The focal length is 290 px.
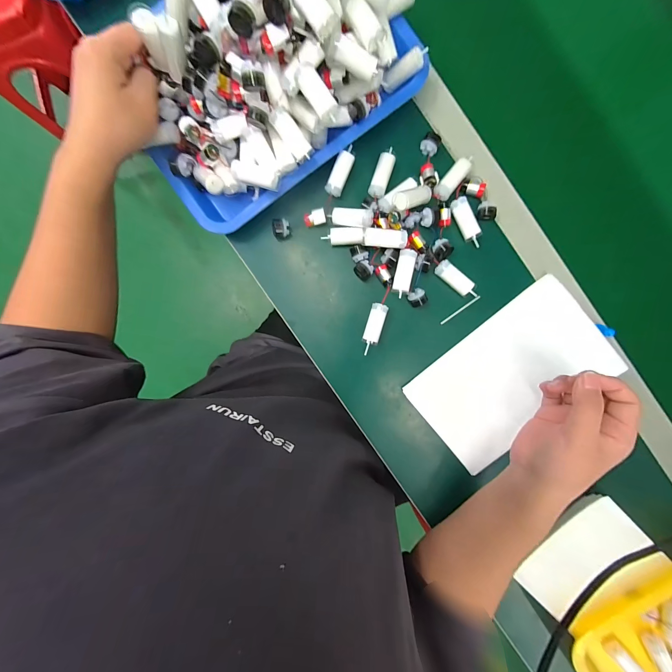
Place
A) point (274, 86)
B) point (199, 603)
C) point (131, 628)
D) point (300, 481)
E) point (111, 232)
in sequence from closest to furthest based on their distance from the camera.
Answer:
1. point (131, 628)
2. point (199, 603)
3. point (300, 481)
4. point (274, 86)
5. point (111, 232)

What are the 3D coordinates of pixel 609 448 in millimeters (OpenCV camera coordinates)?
(250, 103, 266)

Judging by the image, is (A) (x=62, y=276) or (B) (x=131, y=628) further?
(A) (x=62, y=276)

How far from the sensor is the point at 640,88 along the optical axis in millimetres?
515

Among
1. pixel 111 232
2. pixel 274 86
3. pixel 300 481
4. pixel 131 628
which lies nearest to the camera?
pixel 131 628

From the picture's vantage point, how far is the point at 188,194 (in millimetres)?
351

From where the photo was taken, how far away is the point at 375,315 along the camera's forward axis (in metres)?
0.367

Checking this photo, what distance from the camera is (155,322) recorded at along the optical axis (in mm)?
1056

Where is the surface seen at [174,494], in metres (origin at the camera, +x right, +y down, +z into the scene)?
(-0.095, 0.093, 0.171)

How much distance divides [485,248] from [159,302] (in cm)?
107.9

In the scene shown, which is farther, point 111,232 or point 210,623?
point 111,232

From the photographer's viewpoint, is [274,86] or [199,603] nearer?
[199,603]

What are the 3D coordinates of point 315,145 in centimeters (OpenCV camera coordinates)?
(-2.5, -23.4, 35.5)

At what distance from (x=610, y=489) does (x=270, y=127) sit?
24.01 inches

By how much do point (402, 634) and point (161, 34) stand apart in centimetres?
54.5

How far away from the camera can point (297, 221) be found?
1.244ft

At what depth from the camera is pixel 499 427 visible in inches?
15.05

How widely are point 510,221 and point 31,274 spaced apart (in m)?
0.540

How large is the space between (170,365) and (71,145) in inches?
36.90

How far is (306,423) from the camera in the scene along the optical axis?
313mm

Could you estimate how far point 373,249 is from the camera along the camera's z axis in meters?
0.362

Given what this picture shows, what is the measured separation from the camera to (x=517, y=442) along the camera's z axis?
32.1cm
